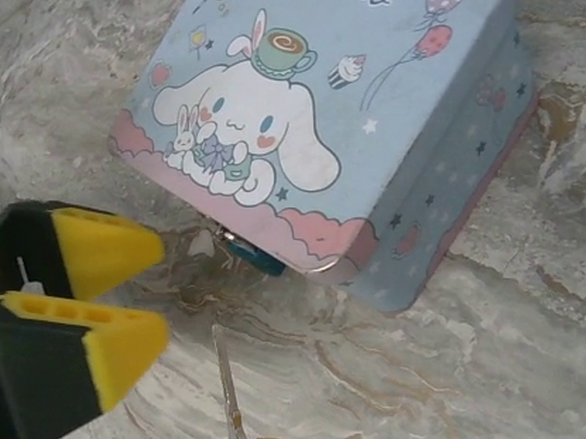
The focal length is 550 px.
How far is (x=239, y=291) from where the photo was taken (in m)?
0.31

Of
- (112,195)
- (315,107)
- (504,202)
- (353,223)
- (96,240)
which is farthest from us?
(112,195)

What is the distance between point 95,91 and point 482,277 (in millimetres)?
372

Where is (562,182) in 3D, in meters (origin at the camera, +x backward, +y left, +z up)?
(-0.241, -0.112, 0.015)

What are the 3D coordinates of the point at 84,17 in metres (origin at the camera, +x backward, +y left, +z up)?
(-0.544, 0.207, 0.200)

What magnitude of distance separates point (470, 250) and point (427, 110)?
7.9 centimetres

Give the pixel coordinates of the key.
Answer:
(230, 398)

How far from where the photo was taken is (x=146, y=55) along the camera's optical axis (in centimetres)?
45.3

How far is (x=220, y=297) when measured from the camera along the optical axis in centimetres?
31.4

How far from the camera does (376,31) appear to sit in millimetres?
225

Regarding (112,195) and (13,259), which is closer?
(13,259)

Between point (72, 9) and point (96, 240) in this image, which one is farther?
point (72, 9)

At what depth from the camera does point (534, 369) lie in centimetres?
21.8

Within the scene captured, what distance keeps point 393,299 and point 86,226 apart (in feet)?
0.55

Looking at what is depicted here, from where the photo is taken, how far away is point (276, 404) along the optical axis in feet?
0.88

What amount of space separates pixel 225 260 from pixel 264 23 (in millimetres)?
132

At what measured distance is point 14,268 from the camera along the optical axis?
270 mm

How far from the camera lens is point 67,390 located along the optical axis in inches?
7.51
